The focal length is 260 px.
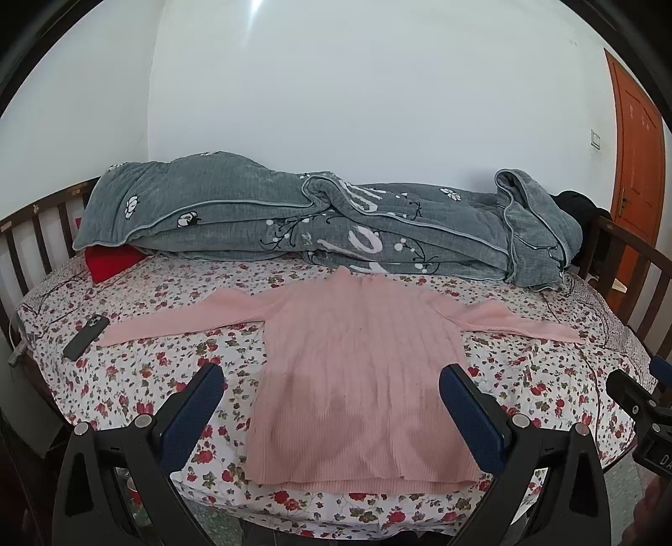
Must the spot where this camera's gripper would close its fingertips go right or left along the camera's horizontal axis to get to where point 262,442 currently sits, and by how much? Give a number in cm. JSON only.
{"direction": "left", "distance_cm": 8.3}

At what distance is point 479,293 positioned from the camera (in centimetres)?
60.6

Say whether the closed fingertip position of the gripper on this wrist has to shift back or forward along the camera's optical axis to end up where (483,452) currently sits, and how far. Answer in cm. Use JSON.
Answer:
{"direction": "back", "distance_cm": 6.5}

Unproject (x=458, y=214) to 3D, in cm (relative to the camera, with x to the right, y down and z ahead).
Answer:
(37.4, -22.8, 67.9)

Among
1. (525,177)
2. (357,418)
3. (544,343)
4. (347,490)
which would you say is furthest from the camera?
(525,177)

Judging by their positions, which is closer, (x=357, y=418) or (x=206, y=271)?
(x=357, y=418)

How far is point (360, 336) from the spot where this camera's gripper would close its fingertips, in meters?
0.320

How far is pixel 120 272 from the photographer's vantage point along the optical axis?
2.136 ft

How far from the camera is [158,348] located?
0.384 metres

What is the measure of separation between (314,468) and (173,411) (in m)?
0.250

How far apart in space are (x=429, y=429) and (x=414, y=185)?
2.715 feet

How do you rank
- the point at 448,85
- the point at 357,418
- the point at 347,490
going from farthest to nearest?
the point at 448,85 > the point at 357,418 > the point at 347,490

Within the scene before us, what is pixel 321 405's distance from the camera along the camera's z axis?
31.9 centimetres

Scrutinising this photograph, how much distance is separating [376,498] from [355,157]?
3.240 ft

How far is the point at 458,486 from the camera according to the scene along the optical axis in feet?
0.750

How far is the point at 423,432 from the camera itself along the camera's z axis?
0.281 m

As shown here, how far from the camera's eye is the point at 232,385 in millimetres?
342

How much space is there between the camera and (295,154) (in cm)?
88.4

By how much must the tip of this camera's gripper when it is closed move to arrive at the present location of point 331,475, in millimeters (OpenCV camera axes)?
(0, 181, 118)

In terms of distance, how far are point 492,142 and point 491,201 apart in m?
0.265

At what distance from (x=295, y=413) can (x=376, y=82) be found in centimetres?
104.4

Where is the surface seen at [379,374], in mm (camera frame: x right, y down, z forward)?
(70, 121, 362)

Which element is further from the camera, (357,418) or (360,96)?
(360,96)

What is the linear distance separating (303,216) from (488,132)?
82.8cm

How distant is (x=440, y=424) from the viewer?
0.940ft

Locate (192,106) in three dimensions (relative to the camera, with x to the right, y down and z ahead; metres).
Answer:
(-0.604, -0.803, 0.785)

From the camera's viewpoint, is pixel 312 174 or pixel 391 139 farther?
pixel 391 139
